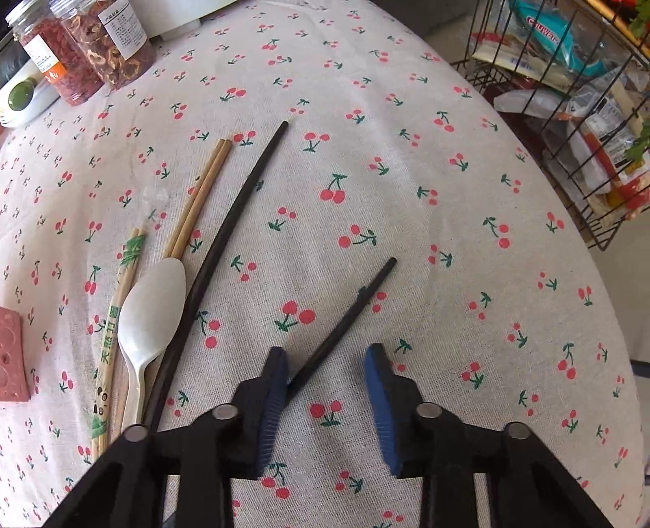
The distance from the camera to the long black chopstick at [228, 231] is 5.5 in.
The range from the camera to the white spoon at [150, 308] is 4.5 in.
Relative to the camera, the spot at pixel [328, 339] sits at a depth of 4.9 in.
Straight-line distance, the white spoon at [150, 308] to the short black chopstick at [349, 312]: 3.5 in.
